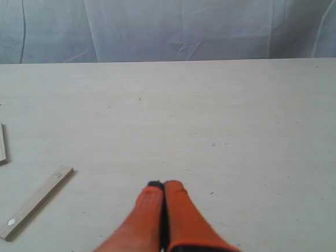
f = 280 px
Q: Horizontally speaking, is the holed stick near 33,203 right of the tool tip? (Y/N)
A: N
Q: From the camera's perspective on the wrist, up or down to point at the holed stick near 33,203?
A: Down
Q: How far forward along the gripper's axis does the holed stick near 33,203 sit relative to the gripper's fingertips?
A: 0.185 m
